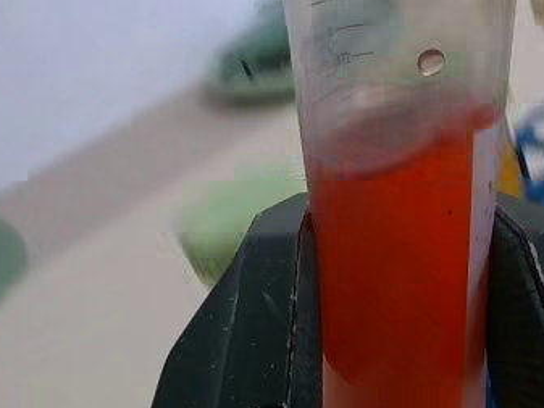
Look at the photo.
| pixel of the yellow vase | not in view |
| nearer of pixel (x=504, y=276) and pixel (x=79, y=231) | pixel (x=504, y=276) |
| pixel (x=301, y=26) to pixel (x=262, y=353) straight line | 36 millimeters |
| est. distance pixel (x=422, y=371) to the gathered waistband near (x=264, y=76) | can't see any gathered waistband |
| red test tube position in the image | (x=399, y=316) |
